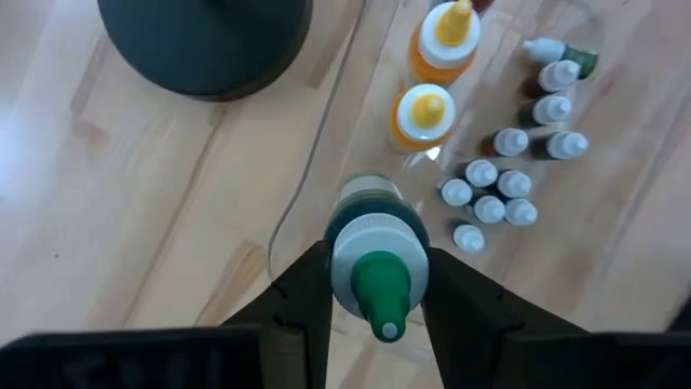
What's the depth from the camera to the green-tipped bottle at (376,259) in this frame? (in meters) approximately 0.088 m
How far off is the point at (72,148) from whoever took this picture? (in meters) approximately 0.285 m
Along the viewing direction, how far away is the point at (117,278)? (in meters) approximately 0.295 m
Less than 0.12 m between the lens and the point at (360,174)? no
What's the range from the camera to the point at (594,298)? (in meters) approximately 0.263 m
